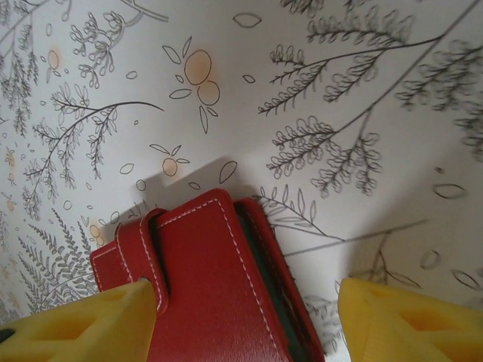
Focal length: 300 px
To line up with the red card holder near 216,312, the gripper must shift left.
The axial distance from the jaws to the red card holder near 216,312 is 0.3 in.
